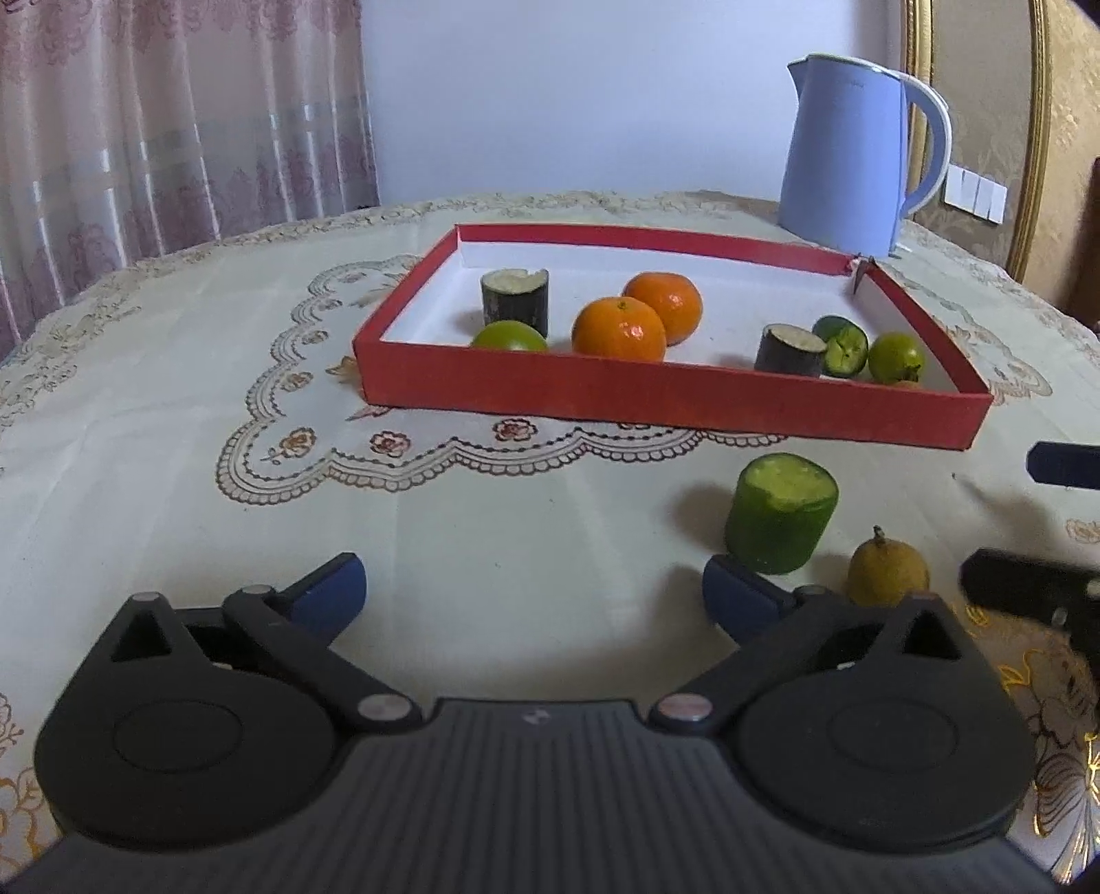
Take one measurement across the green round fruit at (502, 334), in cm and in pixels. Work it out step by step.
Physical size ~ 2.8 cm
Edge pixels: (477, 334), (541, 336)
Apparent size = sqrt((541 - 477)**2 + (336 - 334)**2) = 64 px
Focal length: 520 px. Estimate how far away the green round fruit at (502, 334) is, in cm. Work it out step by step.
Depth = focal length * physical size / apparent size = 520 * 2.8 / 64 = 22.8 cm
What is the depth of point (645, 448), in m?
0.21
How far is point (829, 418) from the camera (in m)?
0.20
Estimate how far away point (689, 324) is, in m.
0.26
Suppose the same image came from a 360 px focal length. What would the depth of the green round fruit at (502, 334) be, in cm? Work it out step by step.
Depth = focal length * physical size / apparent size = 360 * 2.8 / 64 = 15.7 cm
